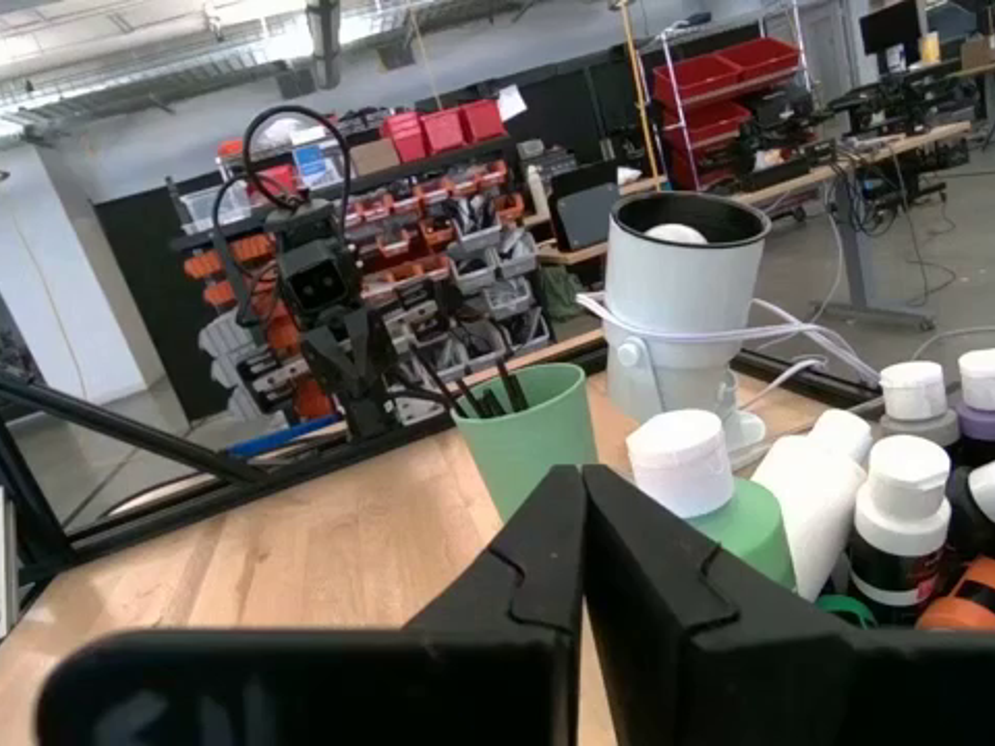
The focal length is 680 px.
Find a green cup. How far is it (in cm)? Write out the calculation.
Position in the image: (537, 438)
Endpoints: (475, 463), (587, 409)
Span in pixels = √((587 − 475)² + (463 − 409)²) = 124 px
Actual span ≈ 7.5 cm
Depth = focal length × actual span / span in pixels = 680 × 7.5 / 124 = 41.1 cm
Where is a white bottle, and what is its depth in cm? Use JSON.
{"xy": [809, 469], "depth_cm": 30.2}
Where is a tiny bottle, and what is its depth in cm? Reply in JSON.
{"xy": [902, 510], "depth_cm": 26.7}
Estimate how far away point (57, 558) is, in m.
0.687
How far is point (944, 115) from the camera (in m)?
2.762
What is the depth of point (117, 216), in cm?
352.2
